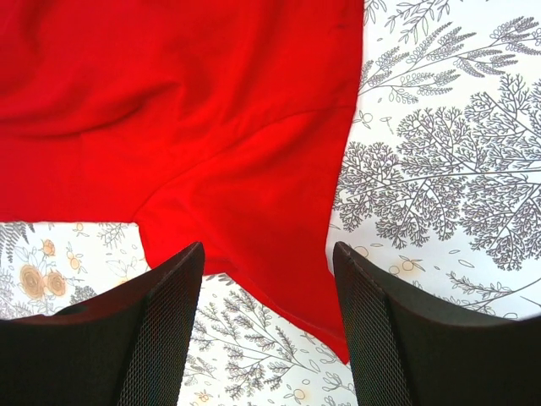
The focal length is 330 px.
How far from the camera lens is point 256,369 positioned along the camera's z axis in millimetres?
271

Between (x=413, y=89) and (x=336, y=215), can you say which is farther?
(x=336, y=215)

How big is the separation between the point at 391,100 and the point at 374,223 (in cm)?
7.7

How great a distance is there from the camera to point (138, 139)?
0.269m

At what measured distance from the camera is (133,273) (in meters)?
0.305

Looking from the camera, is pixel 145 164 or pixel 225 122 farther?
pixel 145 164

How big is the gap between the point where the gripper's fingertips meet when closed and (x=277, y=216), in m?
0.083

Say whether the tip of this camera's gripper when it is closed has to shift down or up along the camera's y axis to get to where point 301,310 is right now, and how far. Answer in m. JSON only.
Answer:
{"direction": "down", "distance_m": 0.052}

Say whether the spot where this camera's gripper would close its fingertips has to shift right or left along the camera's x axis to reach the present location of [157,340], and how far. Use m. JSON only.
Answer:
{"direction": "left", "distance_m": 0.029}

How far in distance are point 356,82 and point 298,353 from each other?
0.197m

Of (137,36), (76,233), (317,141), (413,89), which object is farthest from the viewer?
(76,233)

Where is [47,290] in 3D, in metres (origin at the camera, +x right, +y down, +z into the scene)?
(-0.244, 0.091, 0.359)

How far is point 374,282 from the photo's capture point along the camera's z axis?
0.314 ft

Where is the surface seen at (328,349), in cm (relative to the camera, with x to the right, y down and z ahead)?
(4.2, 10.5, 24.4)

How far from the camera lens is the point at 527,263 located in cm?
18.6

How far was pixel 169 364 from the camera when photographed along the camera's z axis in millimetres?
99

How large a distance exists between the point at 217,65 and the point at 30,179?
9.46 inches

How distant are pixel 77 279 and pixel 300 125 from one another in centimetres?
28.0

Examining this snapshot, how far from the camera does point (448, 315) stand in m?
0.069

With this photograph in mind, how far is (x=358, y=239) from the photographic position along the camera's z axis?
0.220m

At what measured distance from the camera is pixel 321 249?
0.230 meters

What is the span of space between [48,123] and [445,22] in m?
0.316

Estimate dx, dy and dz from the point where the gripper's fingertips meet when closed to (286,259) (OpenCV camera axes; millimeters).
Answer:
(13, 17, 81)

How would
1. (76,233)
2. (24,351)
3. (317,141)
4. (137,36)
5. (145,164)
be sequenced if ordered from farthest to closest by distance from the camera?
(76,233), (145,164), (137,36), (317,141), (24,351)

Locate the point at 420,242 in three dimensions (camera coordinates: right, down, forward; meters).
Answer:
(0.093, 0.022, 0.206)

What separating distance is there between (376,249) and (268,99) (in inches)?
4.79
